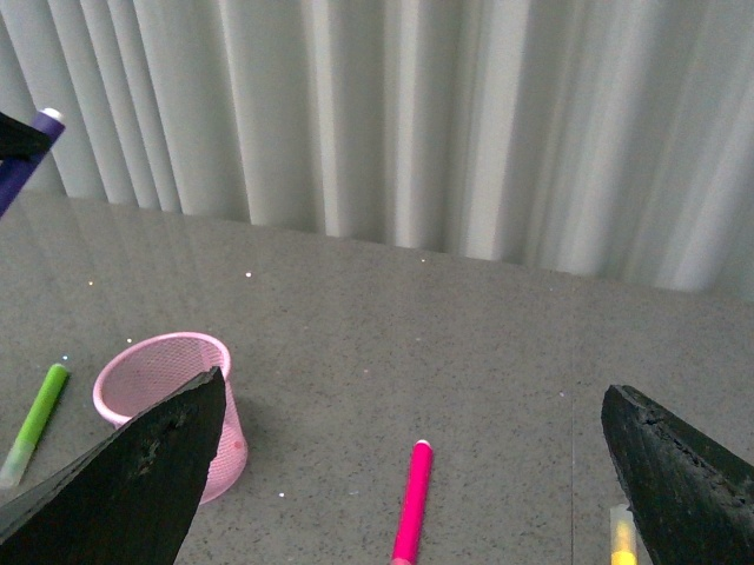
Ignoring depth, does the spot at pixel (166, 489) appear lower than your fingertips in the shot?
Yes.
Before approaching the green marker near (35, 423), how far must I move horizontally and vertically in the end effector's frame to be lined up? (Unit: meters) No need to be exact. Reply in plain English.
The alignment correction needed for the green marker near (35, 423) in the gripper's frame is 0.31 m left and 0.23 m down.
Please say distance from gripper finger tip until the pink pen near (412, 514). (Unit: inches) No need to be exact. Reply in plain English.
Distance from the claw tips to the pink pen near (412, 514) is estimated at 11 in.
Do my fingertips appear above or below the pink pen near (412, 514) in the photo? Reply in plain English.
The fingertips appear above the pink pen near (412, 514) in the photo.
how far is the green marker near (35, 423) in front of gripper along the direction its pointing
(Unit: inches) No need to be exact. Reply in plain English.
The forward offset of the green marker near (35, 423) from the gripper's fingertips along the tool axis is 8 in.
